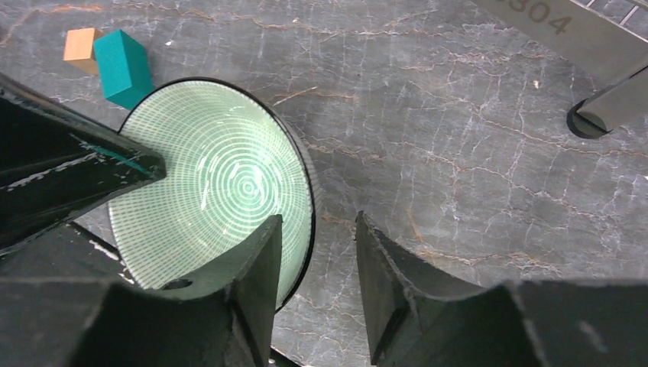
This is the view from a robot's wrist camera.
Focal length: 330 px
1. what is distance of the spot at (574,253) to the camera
18.7 centimeters
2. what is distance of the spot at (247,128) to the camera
16.2 centimeters
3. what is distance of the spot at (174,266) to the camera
17.3 centimeters
